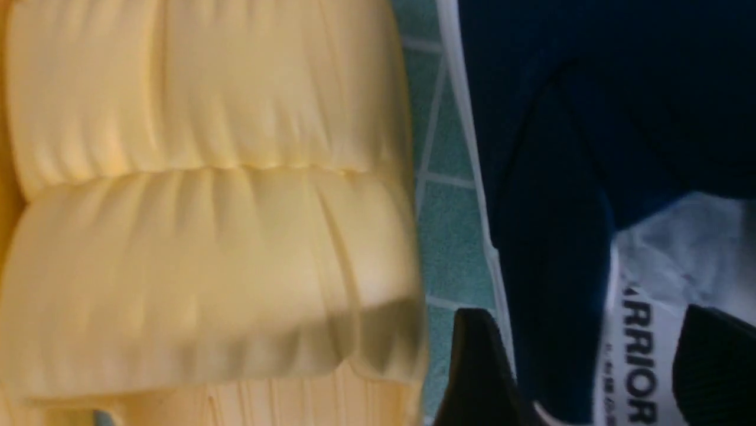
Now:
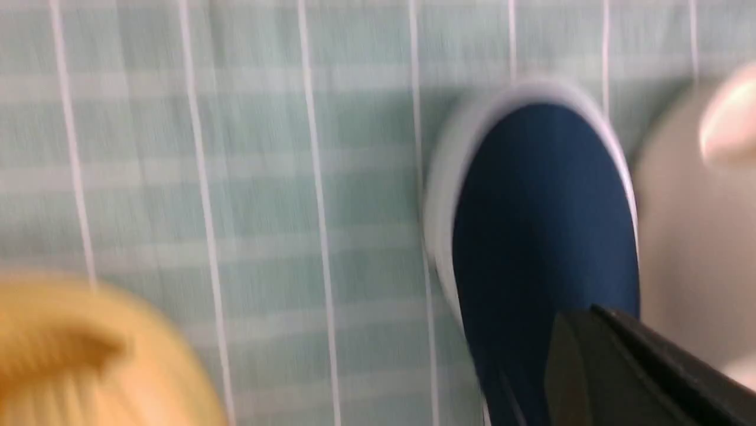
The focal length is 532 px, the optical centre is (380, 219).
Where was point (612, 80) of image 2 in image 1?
out of view
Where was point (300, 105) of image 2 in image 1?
out of view
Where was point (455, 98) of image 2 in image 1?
out of view
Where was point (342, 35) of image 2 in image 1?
out of view
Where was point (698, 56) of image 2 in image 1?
out of view
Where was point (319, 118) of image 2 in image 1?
out of view
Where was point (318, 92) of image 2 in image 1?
out of view
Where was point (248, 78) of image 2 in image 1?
out of view
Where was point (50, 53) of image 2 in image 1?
out of view
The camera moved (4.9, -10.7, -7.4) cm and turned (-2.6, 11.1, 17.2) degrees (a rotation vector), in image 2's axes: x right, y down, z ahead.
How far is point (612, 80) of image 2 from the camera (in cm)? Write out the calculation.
In image 1: out of view, so can't triangulate
Depth by eye ≈ 26.3 cm
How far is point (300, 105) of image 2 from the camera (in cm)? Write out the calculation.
In image 1: out of view, so can't triangulate
Depth by eye ≈ 23.2 cm
